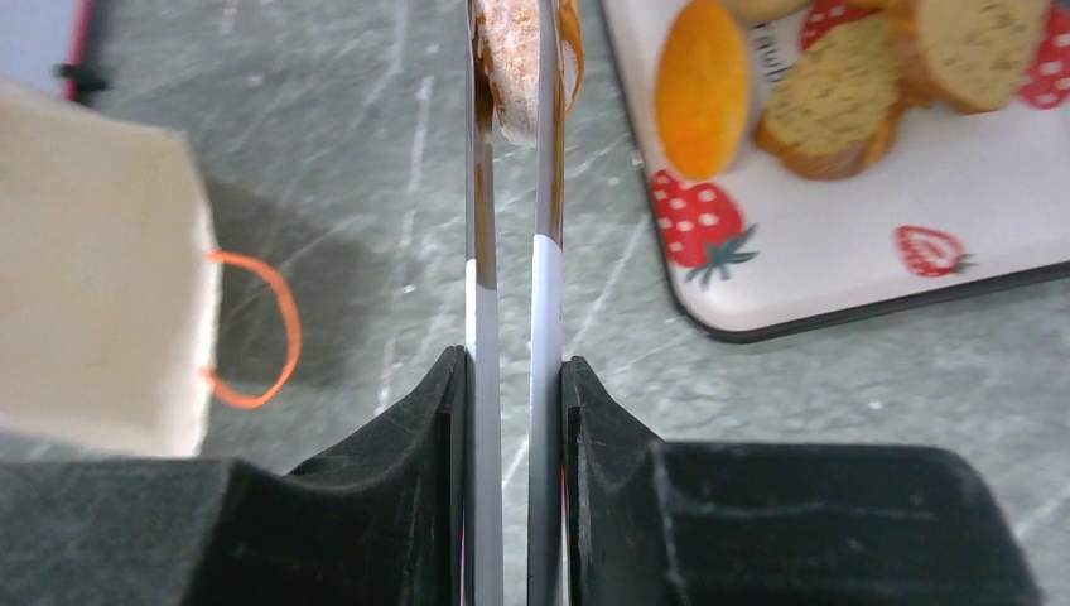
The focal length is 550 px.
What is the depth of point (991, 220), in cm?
32.5
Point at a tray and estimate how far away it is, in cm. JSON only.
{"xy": [941, 227], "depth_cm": 33.2}
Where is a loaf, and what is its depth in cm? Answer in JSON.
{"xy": [500, 24], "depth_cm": 18.2}
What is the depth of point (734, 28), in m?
0.335
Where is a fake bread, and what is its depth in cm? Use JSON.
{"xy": [964, 41], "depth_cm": 30.0}
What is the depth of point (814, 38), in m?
0.363
